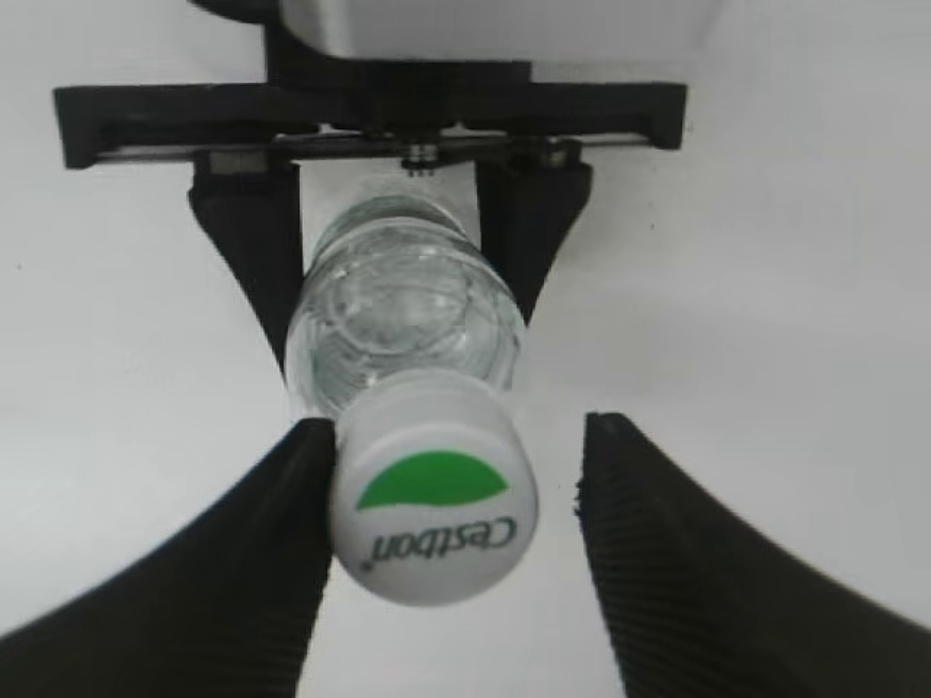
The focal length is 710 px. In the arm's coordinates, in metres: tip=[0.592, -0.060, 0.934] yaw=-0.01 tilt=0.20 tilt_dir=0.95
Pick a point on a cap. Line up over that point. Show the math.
Cap: pixel (429, 484)
Going straight down, the gripper lands at: (462, 472)
Offset right in the picture ≈ -0.007 m
Offset up in the picture ≈ 0.004 m
Picture right, in the arm's axes = (cos(yaw), sin(yaw)) = (cos(-0.01), sin(-0.01)) = (1.000, -0.010)
Picture up, in the arm's axes = (-sin(yaw), cos(yaw)) = (0.010, 1.000)
Move = offset right × picture right + offset up × picture up = -0.007 × (1.000, -0.010) + 0.004 × (0.010, 1.000) = (-0.007, 0.004) m
Target = tip + move = (0.592, -0.060) + (-0.007, 0.004) = (0.585, -0.056) m
Distance to move = √((-0.007)² + 0.004²) = 0.008 m
Lined up already (within 0.02 m)? 0.008 < 0.02, so yes
